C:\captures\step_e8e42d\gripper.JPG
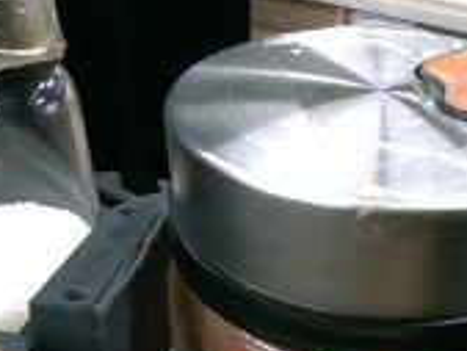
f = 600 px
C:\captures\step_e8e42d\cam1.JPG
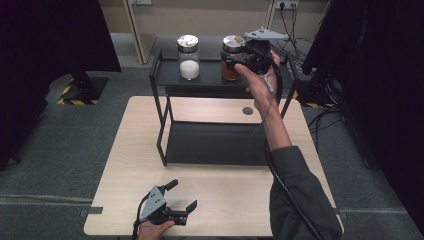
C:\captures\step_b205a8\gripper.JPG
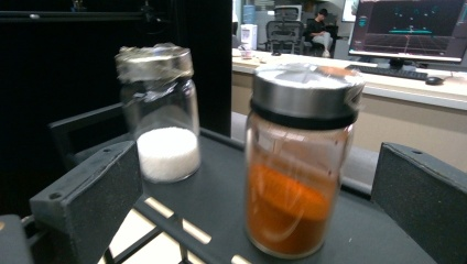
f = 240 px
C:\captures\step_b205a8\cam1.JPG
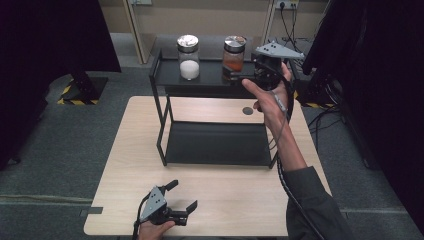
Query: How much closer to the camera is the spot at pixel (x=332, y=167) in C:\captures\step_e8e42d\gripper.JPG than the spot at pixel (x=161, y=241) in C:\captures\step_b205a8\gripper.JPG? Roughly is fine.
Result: 0.46m
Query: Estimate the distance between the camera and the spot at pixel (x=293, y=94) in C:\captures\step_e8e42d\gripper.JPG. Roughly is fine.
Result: 0.08m
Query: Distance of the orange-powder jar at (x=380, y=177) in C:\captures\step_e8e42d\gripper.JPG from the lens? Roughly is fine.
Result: 0.06m
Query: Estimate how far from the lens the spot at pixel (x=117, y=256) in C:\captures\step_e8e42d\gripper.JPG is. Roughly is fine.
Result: 0.08m
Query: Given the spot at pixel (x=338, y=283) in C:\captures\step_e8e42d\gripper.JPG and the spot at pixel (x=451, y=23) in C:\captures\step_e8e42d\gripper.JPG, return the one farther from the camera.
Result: the spot at pixel (x=451, y=23) in C:\captures\step_e8e42d\gripper.JPG
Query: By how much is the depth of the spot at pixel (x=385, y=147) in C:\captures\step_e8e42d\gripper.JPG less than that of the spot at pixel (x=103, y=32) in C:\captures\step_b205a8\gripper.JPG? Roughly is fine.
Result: 1.07m
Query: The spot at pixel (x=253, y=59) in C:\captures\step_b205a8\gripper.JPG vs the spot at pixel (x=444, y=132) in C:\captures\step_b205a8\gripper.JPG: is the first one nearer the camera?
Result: no
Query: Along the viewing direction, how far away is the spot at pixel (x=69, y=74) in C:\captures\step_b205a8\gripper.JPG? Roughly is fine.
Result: 1.05m
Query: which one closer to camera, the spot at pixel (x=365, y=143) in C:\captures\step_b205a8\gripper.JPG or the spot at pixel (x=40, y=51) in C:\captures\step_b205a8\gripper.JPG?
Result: the spot at pixel (x=40, y=51) in C:\captures\step_b205a8\gripper.JPG
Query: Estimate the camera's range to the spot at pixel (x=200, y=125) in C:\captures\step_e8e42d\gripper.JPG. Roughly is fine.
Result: 0.08m
